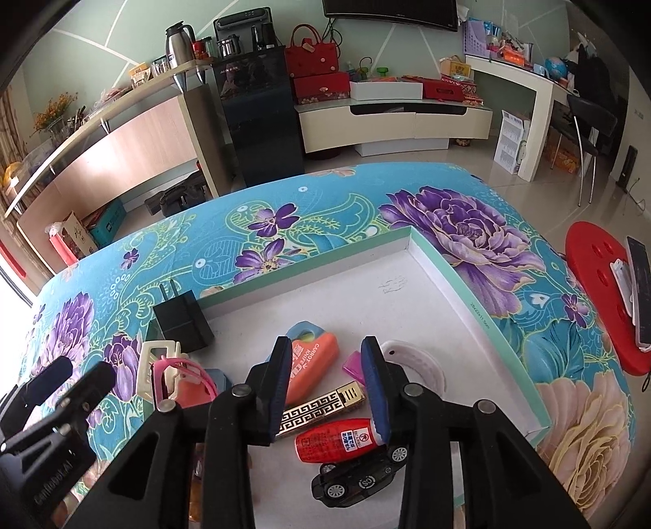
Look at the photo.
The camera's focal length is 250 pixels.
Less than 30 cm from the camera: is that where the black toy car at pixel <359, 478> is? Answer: yes
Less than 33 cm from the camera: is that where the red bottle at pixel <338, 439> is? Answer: yes
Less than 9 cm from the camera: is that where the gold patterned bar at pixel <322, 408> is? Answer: no
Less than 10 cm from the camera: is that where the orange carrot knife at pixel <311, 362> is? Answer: no
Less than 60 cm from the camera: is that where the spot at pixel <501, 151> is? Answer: no
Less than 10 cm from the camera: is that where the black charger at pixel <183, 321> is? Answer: no
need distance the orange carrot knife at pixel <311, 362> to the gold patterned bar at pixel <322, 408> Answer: 3.5 cm
